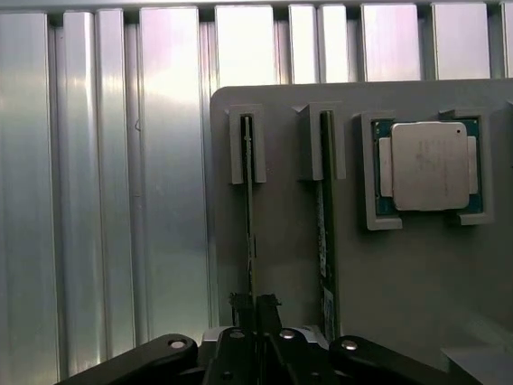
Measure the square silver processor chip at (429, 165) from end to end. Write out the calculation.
Physical size ≈ 4.2 cm
Edges: (429, 122), (431, 209)
Apparent size = √((431 - 429)² + (209 - 122)²) = 87 px
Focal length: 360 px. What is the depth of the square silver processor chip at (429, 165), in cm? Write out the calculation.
Depth = focal length × physical size / apparent size = 360 × 4.2 / 87 = 17.4 cm
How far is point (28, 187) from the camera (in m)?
0.183
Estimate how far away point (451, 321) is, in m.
0.184
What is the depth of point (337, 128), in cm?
15.9
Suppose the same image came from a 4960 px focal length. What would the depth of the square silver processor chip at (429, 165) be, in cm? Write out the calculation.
Depth = focal length × physical size / apparent size = 4960 × 4.2 / 87 = 239.4 cm
